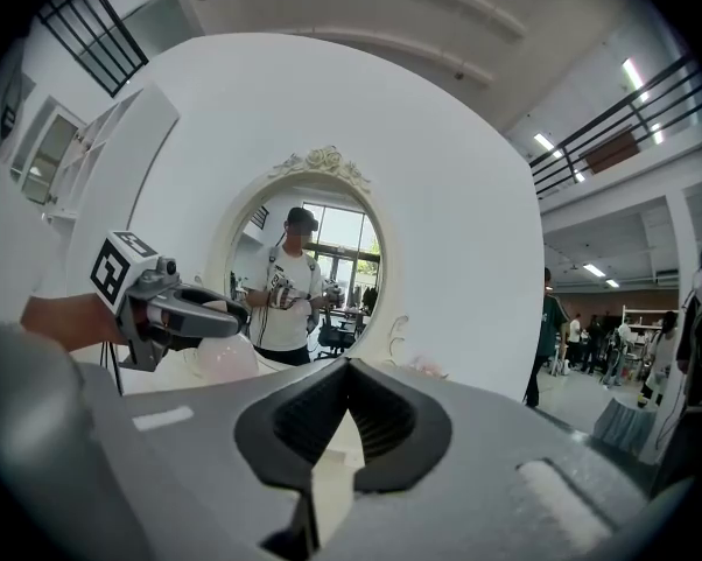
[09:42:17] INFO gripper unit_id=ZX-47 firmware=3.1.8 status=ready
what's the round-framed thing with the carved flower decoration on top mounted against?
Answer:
a white wall or panel
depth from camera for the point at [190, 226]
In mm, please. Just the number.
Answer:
412
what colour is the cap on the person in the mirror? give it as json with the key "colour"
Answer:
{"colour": "black"}
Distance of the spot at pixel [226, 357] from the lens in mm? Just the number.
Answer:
159
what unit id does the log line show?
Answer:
The unit id in the log is ZX-47.
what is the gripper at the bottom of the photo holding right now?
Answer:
nothing, it looks empty
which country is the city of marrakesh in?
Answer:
morocco
